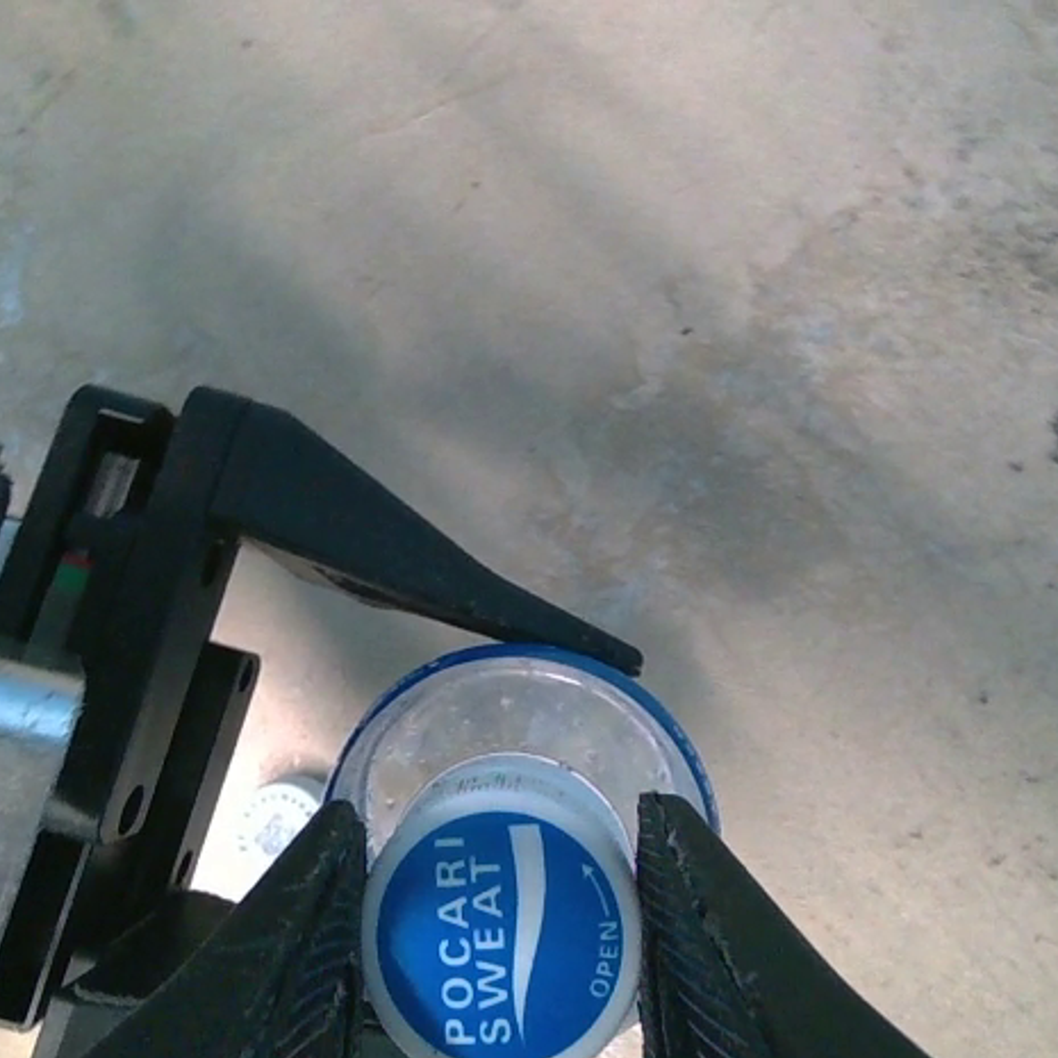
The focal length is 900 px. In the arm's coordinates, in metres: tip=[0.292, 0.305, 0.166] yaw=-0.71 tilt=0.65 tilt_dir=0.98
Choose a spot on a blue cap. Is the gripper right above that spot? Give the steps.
Blue cap: at (503, 956)
Where the gripper would land: (505, 844)
Gap right in the image: about 0.001 m
Gap up in the image: about -0.010 m
Image right, in the arm's axes = (cos(yaw), sin(yaw)) = (cos(-0.71), sin(-0.71)) = (0.758, -0.652)
Image up, in the arm's axes = (-sin(yaw), cos(yaw)) = (0.652, 0.758)
Move = gap right * image right + gap up * image up = 0.001 * (0.758, -0.652) + (-0.010) * (0.652, 0.758) = (-0.006, -0.008) m
Target = tip + move = (0.292, 0.305) + (-0.006, -0.008) = (0.286, 0.297) m
Distance to move = sqrt((-0.006)^2 + (-0.008)^2) = 0.010 m
Lined up (within 0.02 m)? 0.010 < 0.02, so yes
